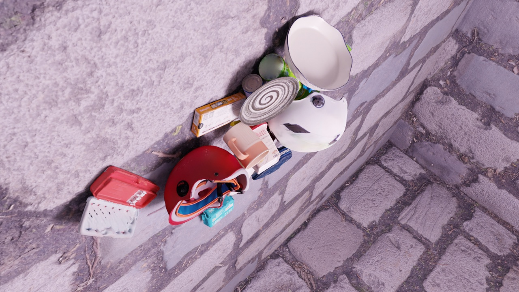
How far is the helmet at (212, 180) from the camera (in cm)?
97.8
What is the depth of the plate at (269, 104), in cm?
95.9
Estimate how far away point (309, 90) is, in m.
1.156
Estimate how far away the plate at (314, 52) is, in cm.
95.7
